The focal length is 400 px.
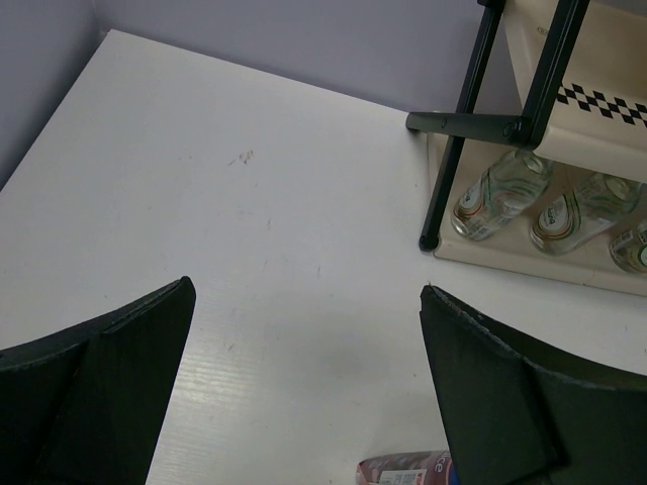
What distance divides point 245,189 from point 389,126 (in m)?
0.260

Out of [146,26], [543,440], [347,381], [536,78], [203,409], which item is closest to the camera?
[543,440]

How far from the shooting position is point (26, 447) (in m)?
0.068

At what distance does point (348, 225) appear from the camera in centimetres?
52.1

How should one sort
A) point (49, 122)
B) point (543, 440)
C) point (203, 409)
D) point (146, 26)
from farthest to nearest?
point (146, 26), point (49, 122), point (203, 409), point (543, 440)

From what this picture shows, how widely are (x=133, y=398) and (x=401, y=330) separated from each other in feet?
1.302

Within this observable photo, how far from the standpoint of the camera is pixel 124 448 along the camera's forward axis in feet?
0.326

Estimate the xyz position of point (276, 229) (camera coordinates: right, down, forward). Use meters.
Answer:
(-0.057, -0.019, 0.494)

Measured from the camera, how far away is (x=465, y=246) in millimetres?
513

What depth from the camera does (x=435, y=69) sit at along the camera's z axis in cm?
58.1

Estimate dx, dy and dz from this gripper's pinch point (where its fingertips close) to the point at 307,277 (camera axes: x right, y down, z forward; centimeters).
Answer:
(-1.1, 2.1, 32.5)

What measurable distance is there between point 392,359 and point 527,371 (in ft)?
1.295

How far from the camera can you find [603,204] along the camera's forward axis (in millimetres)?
449

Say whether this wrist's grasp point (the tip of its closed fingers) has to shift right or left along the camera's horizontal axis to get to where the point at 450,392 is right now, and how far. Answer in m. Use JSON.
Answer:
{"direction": "right", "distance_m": 0.043}

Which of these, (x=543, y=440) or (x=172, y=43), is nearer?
(x=543, y=440)

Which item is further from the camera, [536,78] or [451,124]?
[451,124]

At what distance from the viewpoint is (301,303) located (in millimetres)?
457

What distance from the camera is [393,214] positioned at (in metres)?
0.545

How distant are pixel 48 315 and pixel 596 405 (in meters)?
0.463

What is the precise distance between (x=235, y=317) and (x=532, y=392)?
390mm

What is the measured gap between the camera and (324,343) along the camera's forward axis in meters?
0.442

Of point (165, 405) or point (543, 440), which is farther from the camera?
point (165, 405)

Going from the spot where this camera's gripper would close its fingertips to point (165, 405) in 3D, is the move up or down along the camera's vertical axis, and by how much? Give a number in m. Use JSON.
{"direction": "down", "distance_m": 0.034}

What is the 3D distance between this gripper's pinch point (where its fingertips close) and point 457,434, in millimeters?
69

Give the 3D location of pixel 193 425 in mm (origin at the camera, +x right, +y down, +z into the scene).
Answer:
(-123, 173, 376)

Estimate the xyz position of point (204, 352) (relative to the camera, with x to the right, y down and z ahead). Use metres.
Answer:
(-0.122, 0.111, 0.410)

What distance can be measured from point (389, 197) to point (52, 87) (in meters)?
0.472
